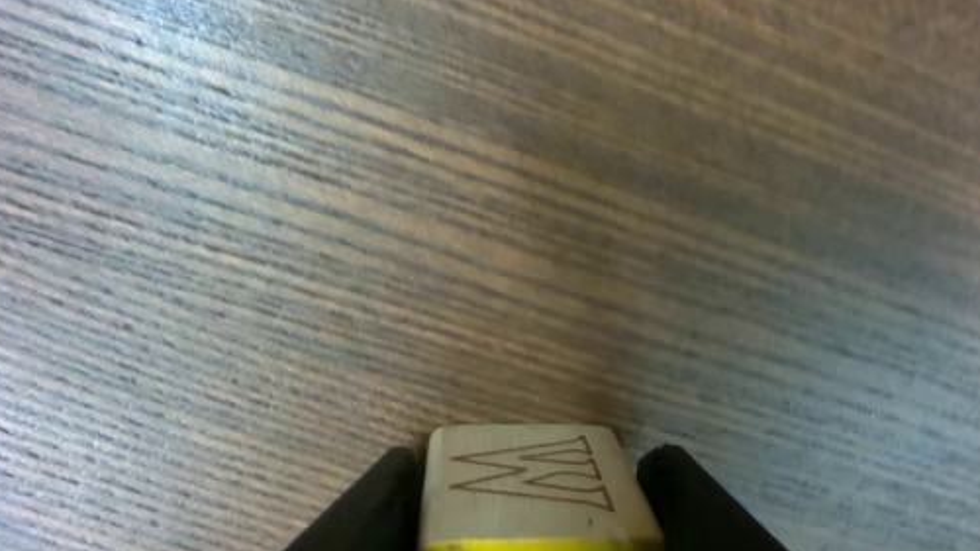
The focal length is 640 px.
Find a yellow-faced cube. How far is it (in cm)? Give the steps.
Pixel: (541, 528)
Opposite edges: (422, 515), (651, 515)
Span in the image = 651 - 422 = 229 px
Real span ≈ 2.8 cm
Depth = focal length × real span / span in the image = 640 × 2.8 / 229 = 7.8 cm
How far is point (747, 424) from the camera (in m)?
0.109
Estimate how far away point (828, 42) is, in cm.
10.0
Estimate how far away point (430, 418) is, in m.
0.103
